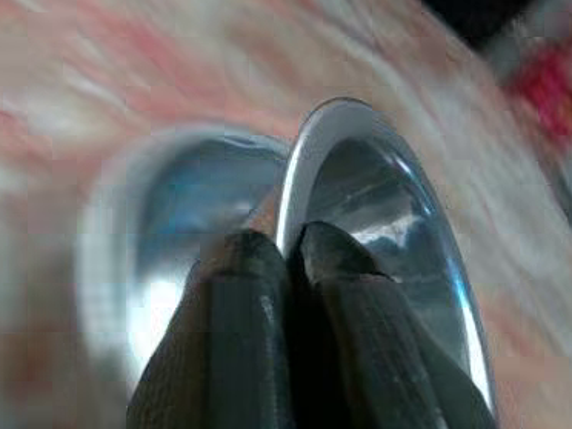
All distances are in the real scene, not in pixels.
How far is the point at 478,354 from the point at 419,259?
1.32 inches

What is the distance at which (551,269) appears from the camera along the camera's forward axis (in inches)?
24.00

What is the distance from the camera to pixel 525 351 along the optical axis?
438 mm

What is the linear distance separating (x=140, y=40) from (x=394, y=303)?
0.960ft

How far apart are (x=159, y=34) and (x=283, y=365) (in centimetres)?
31.5

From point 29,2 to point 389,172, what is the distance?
0.203 meters

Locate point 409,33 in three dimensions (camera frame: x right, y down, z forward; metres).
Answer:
(0.162, -0.237, 0.831)

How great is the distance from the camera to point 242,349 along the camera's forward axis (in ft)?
0.205

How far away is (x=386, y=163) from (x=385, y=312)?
0.346ft

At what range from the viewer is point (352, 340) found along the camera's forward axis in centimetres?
6.6

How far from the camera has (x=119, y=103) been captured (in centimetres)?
28.0

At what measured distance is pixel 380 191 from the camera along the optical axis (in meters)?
0.178

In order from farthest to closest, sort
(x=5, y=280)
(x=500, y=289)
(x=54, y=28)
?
(x=500, y=289), (x=54, y=28), (x=5, y=280)

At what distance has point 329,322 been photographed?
69 mm

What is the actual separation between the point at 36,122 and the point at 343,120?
0.148 m

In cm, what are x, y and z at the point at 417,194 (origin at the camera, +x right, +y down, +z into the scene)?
(3.7, -0.5, 18.1)

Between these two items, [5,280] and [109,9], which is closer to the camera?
[5,280]

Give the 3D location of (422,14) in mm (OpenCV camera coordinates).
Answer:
(210, -308, 982)

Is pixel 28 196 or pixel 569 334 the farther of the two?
pixel 569 334

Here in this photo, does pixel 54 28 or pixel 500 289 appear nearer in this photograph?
pixel 54 28

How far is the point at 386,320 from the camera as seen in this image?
6.9 cm

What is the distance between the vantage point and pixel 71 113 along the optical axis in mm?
253

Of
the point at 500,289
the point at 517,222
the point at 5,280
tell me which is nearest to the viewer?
the point at 5,280
